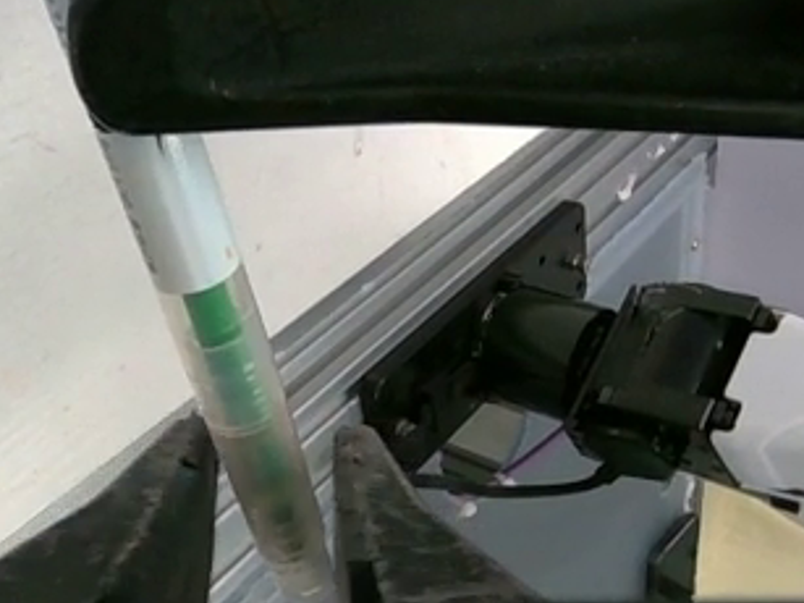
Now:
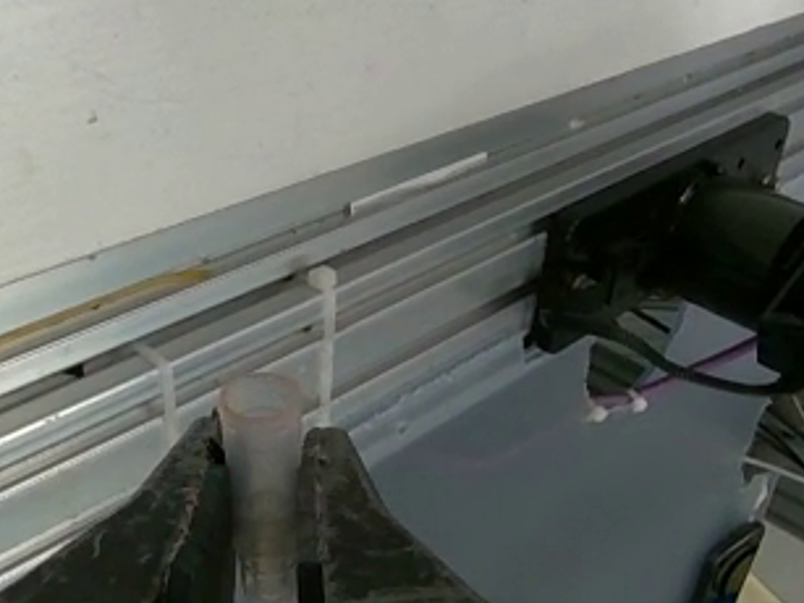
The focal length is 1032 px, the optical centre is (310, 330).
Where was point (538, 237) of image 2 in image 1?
[351, 403]
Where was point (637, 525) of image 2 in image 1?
[556, 566]
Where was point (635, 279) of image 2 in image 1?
[459, 399]
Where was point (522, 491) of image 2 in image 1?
hidden
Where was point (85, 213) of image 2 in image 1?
out of view
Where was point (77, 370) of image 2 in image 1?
out of view
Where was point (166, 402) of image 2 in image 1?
out of view
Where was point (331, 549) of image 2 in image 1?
on the gripper
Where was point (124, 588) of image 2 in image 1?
on the gripper
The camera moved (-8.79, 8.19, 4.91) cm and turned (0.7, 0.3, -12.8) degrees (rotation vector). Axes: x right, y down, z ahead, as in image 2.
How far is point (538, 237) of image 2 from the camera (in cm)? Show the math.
Match in image 1: (351, 403)
Lens distortion: small
Corrected for the turn = (351, 403) rotated by (-0.7, -0.3, 12.8) degrees = (327, 422)
Parallax in x = 327 - 538 = -211 px
Pixels from centre = 327 - 310 = 17 px
Depth = (focal length * move right - pixels from centre * move ahead) / parallax = (1032 * (-8.79) - 17 * 4.91) / (-211) = (-9071.28 - 83.47) / (-211) = -9154.75 / (-211) = 43.4 cm
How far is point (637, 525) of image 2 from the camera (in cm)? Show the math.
Match in image 1: (556, 566)
Lens distortion: small
Corrected for the turn = (556, 566) rotated by (-0.7, -0.3, 12.8) degrees = (491, 627)
Parallax in x = 491 - 637 = -146 px
Pixels from centre = 491 - 310 = 181 px
Depth = (focal length * move right - pixels from centre * move ahead) / parallax = (1032 * (-8.79) - 181 * 4.91) / (-146) = (-9071.28 - 888.71) / (-146) = -9959.99 / (-146) = 68.2 cm
